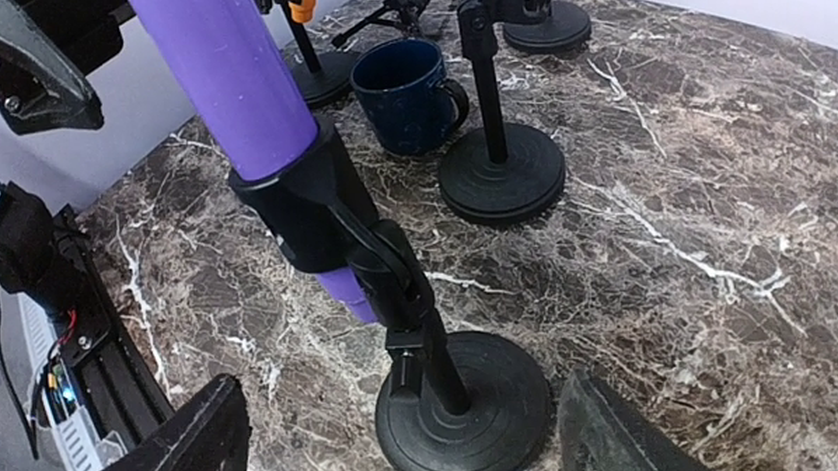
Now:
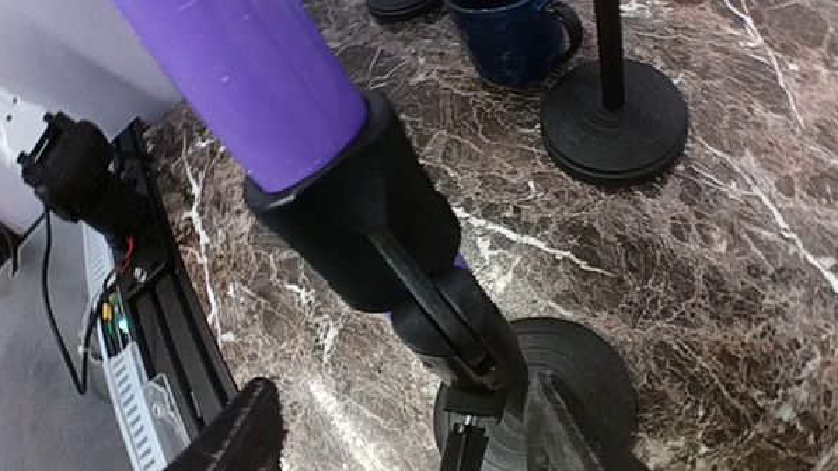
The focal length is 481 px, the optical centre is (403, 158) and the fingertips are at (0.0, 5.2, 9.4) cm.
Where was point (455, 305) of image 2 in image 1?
[387, 241]
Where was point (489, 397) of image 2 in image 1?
[418, 332]
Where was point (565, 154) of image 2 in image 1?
[462, 203]
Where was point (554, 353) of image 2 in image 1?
[472, 356]
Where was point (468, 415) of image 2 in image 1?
[405, 350]
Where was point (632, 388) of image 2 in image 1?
[545, 379]
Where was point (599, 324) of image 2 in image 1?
[507, 333]
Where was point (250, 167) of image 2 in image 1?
[245, 163]
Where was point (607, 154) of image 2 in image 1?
[497, 198]
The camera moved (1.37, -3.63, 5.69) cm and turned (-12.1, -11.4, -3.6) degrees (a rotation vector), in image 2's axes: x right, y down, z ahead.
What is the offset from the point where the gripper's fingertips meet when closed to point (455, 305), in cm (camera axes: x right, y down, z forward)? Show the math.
In image 1: (387, 241)
Lens distortion: small
Without the rotation = (387, 241) rotated by (12.1, 11.4, 3.6) degrees = (481, 141)
Disparity in y = 141 − 305 = -164 px
Pixels from centre = 141 − 158 = -17 px
Depth = (focal length × move down − pixels from centre × move ahead) / disparity = (481 × (-3.63) − (-17) × 5.69) / (-164) = (-1746.03 − (-96.73)) / (-164) = -1649.3 / (-164) = 10.1 cm
Right of the camera = (x − centre x) × depth / focal length = (455 − 403) × 10.1 / 481 = 1.1 cm
Down from the camera = (y − centre y) × depth / focal length = (305 − 158) × 10.1 / 481 = 3.1 cm
From the fingertips = (right, down, depth) − fingertips = (1.1, 3.1, 10.1) − (0.0, 5.2, 9.4) = (1.1, -2.1, 0.7) cm
Would the fingertips close on that exact spot? no
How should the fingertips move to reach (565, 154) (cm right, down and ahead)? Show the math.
In image 1: (462, 203)
Lens distortion: small
Without the rotation = (462, 203) rotated by (12.1, 11.4, 3.6) degrees = (564, 107)
Disparity in y = 107 − 154 = -47 px
Pixels from centre = 107 − 158 = -51 px
Depth = (focal length × move down − pixels from centre × move ahead) / disparity = (481 × (-3.63) − (-51) × 5.69) / (-47) = (-1746.03 − (-290.19)) / (-47) = -1455.84 / (-47) = 31.0 cm
Right of the camera ≈ 10.9 cm
Down from the camera ≈ -0.2 cm
From the fingertips = (right, down, depth) − fingertips = (10.9, -0.2, 31.0) − (0.0, 5.2, 9.4) = (10.9, -5.4, 21.6) cm
Would the fingertips close on that exact spot? no
